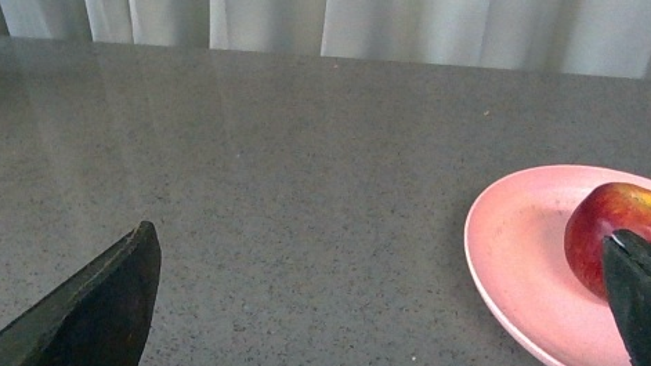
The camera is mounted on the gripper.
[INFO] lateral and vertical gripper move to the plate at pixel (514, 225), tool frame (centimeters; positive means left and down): [-14.6, 22.4]
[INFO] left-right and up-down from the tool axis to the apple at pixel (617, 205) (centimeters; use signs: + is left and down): [-19.0, 16.1]
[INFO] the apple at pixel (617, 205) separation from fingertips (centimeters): 33.2
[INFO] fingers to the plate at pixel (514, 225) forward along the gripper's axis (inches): 10.7
